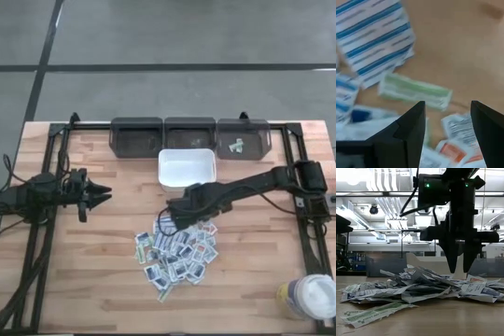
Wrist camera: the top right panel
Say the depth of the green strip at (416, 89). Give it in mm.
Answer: Roughly 134mm from the viewpoint.
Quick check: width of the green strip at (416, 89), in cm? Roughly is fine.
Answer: About 2cm.
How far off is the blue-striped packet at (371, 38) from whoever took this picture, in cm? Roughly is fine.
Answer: Its depth is about 12cm.
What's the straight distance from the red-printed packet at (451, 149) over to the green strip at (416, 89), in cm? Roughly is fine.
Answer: It's about 7cm.
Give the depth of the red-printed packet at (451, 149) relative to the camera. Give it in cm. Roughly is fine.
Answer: Depth: 14cm.
